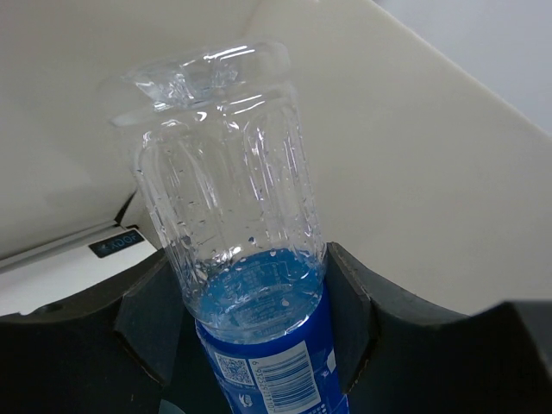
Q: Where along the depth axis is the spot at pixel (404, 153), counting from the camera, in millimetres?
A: Roughly 518 millimetres.
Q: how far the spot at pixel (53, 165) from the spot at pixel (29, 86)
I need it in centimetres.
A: Estimated: 13.1 centimetres.
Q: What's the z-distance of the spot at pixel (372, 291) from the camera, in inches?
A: Looks like 3.5 inches.
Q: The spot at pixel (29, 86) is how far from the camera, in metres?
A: 0.346 metres or so.
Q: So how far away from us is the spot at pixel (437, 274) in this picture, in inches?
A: About 21.4 inches.
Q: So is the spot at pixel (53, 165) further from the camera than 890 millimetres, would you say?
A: no
